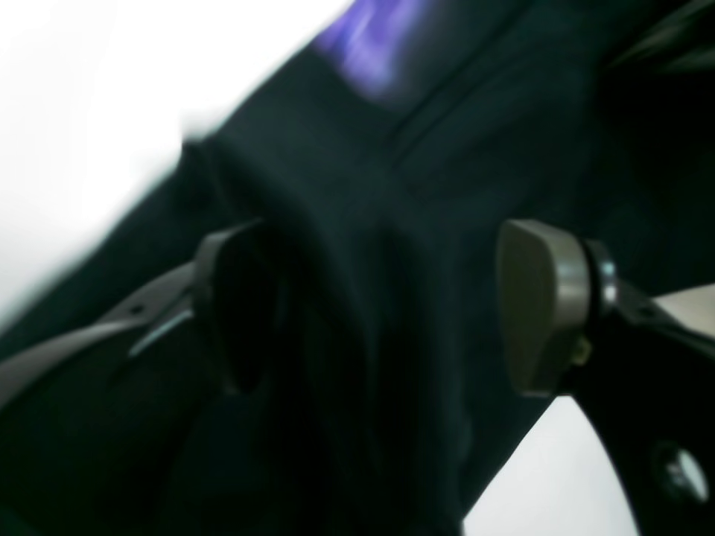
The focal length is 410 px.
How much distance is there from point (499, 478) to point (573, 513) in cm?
4.9

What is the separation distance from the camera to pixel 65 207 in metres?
0.18

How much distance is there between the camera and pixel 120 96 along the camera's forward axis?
19.1cm

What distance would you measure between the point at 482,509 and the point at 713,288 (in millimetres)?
166

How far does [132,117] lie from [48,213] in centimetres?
5.4

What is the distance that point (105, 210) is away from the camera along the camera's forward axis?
181mm

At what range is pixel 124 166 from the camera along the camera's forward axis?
186 mm

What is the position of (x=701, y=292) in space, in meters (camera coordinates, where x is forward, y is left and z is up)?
(0.191, -0.179, -0.013)

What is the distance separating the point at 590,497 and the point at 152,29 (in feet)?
1.00

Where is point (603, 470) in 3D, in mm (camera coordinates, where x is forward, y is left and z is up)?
(190, -124, -102)

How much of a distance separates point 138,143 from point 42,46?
0.207 ft

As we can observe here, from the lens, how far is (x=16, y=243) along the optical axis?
0.602 feet

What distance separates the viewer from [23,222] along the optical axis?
0.606 feet

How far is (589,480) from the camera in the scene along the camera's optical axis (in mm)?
189

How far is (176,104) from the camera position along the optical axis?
19.0 cm

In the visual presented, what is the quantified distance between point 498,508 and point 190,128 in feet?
0.73

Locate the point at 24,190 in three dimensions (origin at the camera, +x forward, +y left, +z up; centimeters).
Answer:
(18.6, 14.0, 3.3)

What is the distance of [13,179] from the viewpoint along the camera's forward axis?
187 mm
